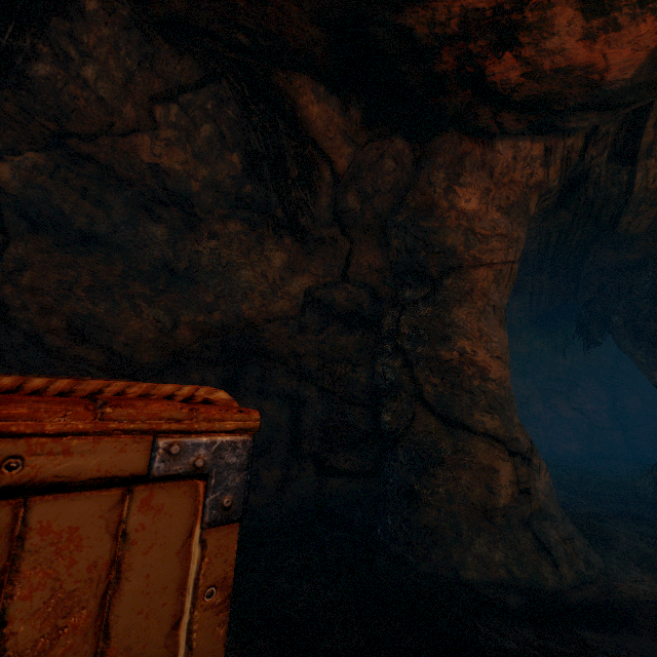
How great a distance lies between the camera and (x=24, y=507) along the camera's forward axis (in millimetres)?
588

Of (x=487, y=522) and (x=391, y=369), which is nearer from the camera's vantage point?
(x=487, y=522)

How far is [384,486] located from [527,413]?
33.4 feet

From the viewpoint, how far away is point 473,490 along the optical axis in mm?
3551

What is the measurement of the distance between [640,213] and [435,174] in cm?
321

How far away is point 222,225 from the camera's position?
4438 millimetres

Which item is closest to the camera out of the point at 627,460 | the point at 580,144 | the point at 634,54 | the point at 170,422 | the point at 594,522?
the point at 170,422

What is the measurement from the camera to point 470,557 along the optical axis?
3326 millimetres

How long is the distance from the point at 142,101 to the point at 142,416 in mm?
4191

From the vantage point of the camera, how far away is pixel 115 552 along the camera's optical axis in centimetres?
67

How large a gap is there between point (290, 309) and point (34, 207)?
310cm

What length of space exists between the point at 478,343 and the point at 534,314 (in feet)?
26.9

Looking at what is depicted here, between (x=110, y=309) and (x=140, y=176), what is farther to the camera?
(x=140, y=176)

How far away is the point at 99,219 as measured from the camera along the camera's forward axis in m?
4.20

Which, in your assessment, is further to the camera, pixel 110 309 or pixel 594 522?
pixel 594 522

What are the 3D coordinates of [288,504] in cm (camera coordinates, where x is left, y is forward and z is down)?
(51, 422, 226)

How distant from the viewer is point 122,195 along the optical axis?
4.14m

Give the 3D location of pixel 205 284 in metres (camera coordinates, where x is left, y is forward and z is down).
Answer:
(1.61, 4.32, -0.57)

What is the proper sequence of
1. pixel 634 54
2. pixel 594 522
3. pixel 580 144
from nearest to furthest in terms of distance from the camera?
pixel 634 54, pixel 580 144, pixel 594 522

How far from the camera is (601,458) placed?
444 inches

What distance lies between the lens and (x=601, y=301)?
8.00 meters

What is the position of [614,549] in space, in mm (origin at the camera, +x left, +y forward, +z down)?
(-3398, 3904, 2629)

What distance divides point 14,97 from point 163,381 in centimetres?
321
